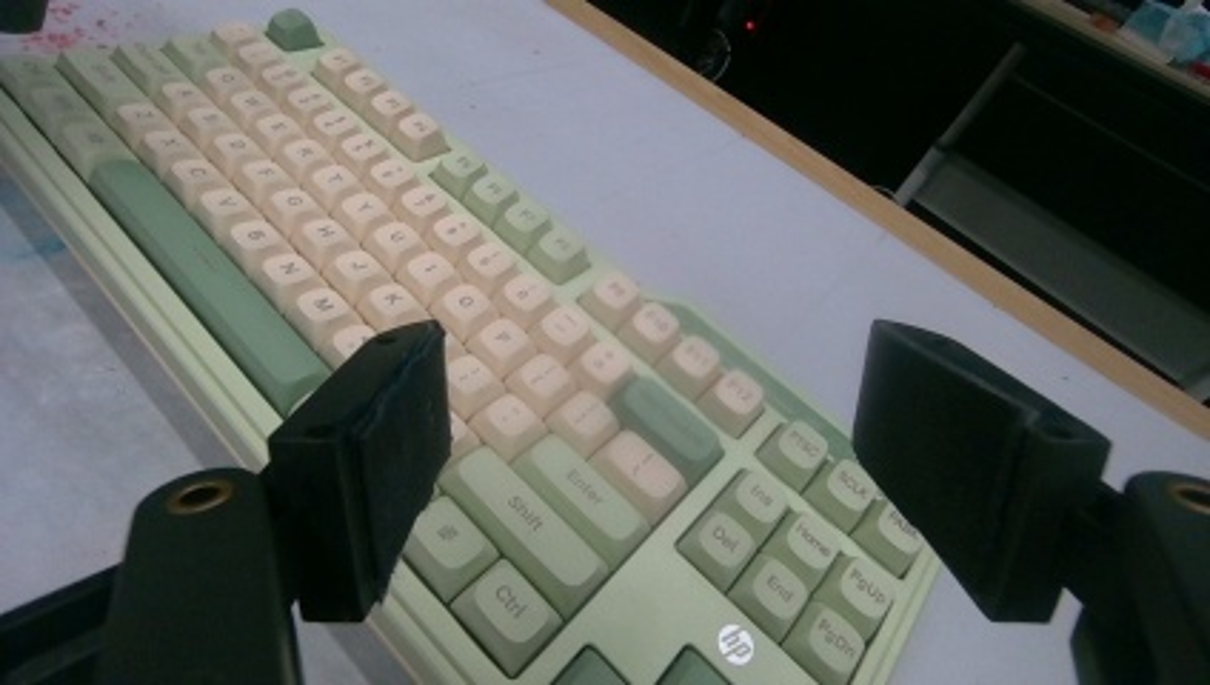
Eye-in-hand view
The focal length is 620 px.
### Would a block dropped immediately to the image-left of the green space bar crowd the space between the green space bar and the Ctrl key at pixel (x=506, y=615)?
No

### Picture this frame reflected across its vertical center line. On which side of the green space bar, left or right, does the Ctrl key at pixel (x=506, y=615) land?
Left

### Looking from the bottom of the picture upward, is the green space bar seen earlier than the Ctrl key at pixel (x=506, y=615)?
No

